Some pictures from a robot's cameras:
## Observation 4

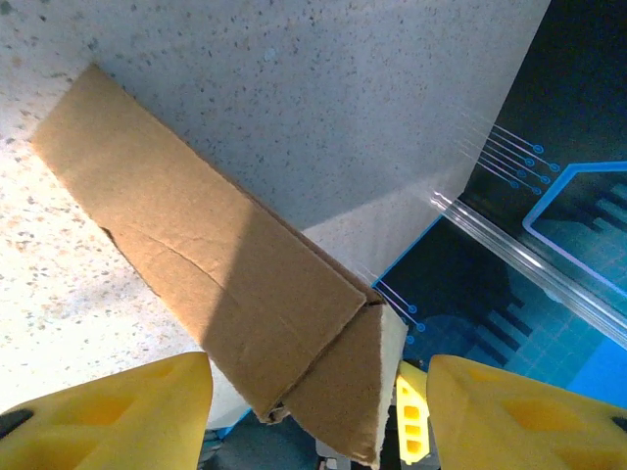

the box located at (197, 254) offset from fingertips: left 0.036 meters, up 0.017 meters, forward 0.028 meters
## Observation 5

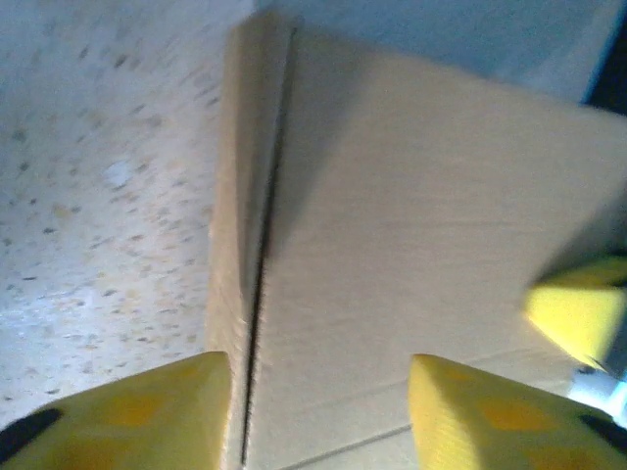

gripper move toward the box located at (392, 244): right 0.024 meters, up 0.012 meters, forward 0.045 meters
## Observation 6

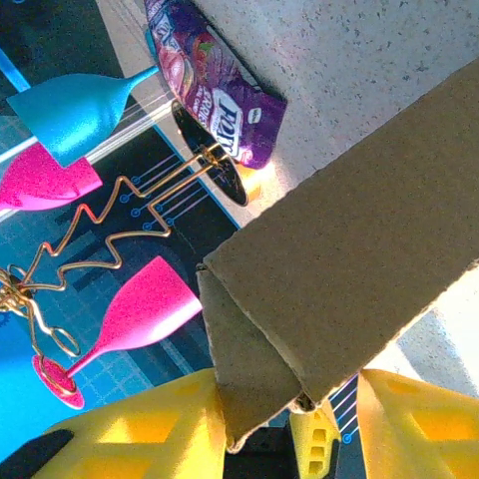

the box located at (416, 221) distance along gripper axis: 0.015 meters
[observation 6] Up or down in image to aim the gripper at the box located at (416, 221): up
